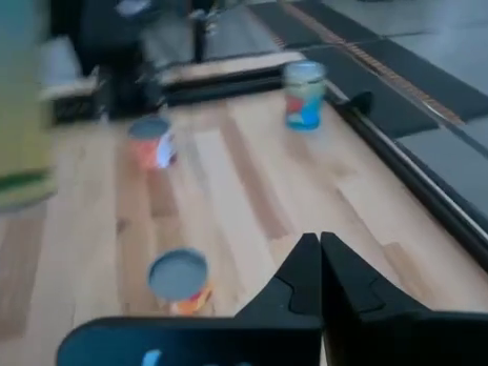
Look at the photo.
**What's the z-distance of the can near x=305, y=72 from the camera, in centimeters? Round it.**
56 centimeters

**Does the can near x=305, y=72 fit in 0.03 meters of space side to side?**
no

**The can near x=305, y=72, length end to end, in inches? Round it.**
5 inches

